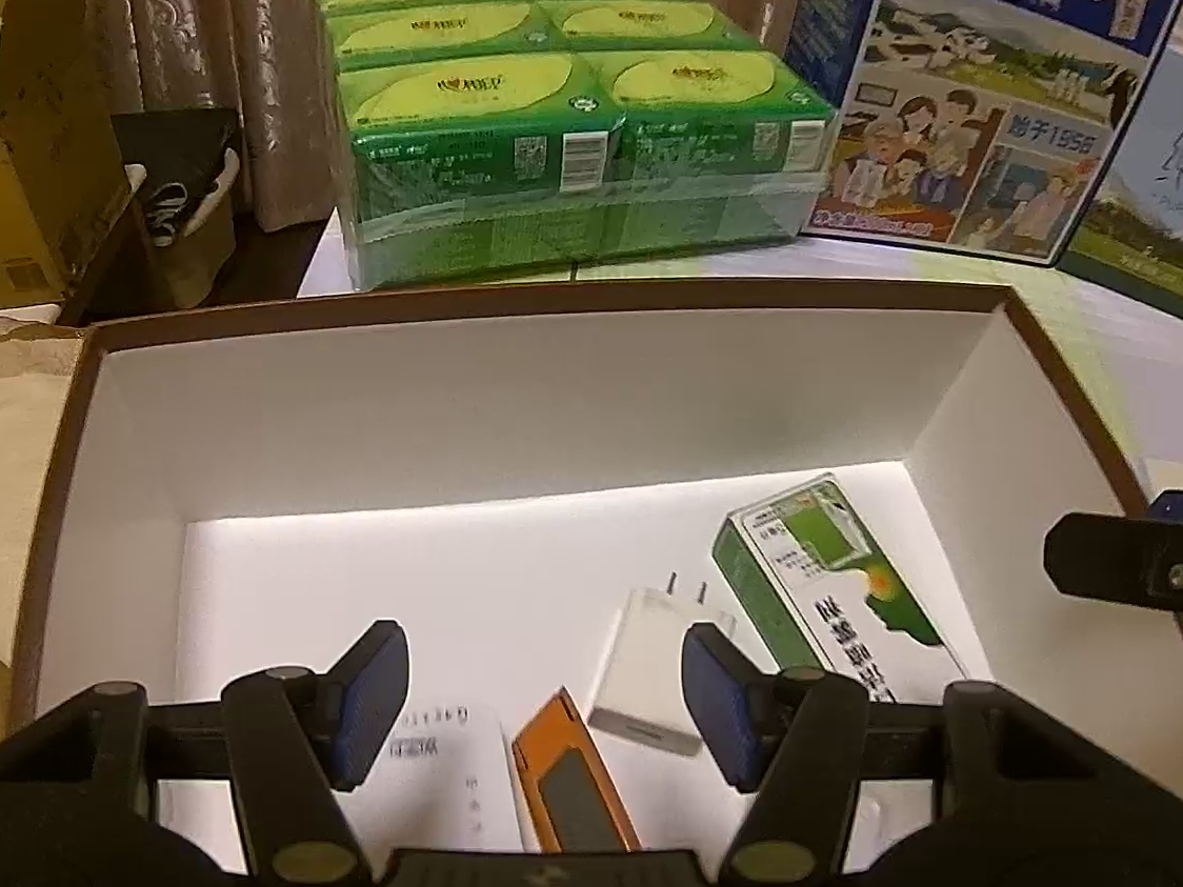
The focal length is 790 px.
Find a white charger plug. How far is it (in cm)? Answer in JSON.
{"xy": [656, 669], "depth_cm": 26.2}
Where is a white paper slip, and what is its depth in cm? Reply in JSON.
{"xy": [456, 763], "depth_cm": 22.4}
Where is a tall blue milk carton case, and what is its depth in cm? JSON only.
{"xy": [986, 84], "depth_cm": 37.3}
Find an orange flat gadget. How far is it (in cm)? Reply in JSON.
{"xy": [569, 779], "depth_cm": 24.5}
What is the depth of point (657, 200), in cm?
39.7
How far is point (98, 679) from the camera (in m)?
0.195
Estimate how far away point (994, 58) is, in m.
0.357
